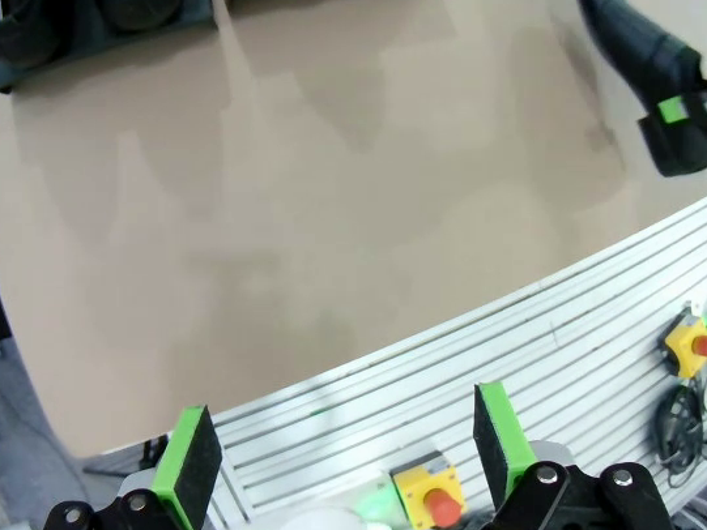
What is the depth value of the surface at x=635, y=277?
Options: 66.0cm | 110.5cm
66.0cm
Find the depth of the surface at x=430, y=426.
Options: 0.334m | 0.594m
0.594m
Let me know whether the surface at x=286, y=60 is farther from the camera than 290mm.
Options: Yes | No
Yes
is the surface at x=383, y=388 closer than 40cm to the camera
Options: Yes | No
No
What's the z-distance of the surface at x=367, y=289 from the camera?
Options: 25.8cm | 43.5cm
43.5cm
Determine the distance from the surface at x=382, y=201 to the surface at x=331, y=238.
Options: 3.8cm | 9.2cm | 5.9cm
5.9cm
